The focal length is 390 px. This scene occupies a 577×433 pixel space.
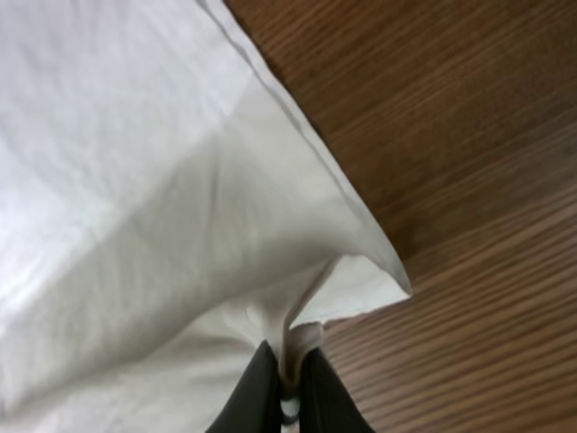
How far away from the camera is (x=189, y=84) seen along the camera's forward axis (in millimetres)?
203

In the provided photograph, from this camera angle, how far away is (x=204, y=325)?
0.798ft

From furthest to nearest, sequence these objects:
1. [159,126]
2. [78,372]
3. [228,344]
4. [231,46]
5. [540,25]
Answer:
[78,372], [228,344], [159,126], [231,46], [540,25]

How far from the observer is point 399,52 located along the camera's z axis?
17.5 centimetres

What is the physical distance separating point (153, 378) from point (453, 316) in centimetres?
19.7

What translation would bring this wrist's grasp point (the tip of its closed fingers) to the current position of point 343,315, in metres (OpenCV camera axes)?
(0.029, 0.021, 0.124)

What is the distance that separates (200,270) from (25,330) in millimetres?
154

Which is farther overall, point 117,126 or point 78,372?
point 78,372

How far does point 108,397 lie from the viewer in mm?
279

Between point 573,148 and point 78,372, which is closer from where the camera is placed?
point 573,148

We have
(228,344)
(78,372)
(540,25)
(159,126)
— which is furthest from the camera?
(78,372)

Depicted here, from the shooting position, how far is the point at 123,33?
0.20 m

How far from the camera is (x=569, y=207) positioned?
176 mm

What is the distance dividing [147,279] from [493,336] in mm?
201

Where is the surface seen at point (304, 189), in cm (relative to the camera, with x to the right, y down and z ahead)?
(0.9, -1.4, 20.3)

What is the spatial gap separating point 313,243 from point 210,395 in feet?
0.42

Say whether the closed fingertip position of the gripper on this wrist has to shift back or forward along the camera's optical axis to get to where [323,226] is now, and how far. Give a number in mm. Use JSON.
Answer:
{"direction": "forward", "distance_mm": 111}

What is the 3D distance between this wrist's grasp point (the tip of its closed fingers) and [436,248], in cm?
12.6

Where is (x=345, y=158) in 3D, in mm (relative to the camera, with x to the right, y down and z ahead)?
(29, -29, 194)

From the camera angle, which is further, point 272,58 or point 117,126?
point 117,126

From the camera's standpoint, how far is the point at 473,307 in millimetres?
200

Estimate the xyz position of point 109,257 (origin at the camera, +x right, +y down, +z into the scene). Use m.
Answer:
(-0.112, 0.026, 0.246)

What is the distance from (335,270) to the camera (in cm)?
21.1

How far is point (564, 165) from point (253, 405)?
0.18 meters

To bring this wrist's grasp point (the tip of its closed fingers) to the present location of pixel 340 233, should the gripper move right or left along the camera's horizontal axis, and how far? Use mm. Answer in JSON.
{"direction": "right", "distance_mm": 26}

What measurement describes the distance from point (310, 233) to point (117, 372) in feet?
0.57

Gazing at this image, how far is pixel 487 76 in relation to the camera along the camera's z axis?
16.9cm
